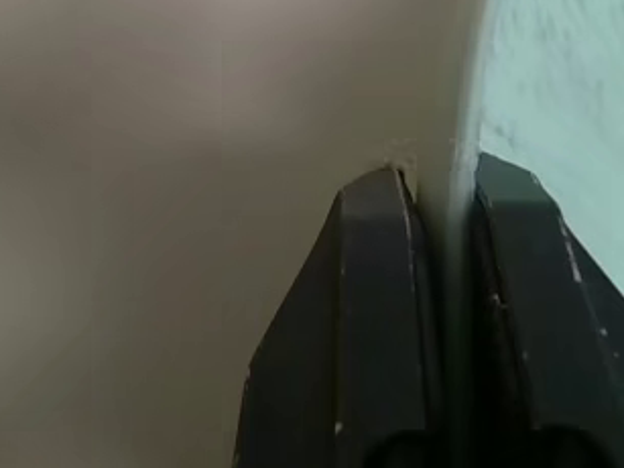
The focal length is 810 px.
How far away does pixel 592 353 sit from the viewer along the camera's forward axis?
0.065 meters

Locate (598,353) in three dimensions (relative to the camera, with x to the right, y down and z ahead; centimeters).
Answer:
(2.3, 1.0, 6.6)

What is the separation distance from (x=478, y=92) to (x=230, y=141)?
0.166ft

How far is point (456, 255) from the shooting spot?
7.6 cm

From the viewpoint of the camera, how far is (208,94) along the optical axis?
0.129 meters

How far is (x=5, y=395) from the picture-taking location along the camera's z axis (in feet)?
0.337

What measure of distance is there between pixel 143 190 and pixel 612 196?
0.073m

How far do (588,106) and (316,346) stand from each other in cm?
8.0

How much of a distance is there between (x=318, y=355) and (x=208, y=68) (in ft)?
0.249

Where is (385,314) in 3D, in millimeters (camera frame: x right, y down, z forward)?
(6, 7, 68)

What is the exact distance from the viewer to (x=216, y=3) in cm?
13.6

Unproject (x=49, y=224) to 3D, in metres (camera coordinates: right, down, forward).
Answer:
(-0.036, -0.001, 0.113)

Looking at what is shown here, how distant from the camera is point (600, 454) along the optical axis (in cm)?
6.1

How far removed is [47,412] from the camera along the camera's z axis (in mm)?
103

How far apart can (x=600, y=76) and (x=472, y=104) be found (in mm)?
56

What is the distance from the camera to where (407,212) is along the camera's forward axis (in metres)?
0.077

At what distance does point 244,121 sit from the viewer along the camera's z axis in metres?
0.129

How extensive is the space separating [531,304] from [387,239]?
1.4 centimetres
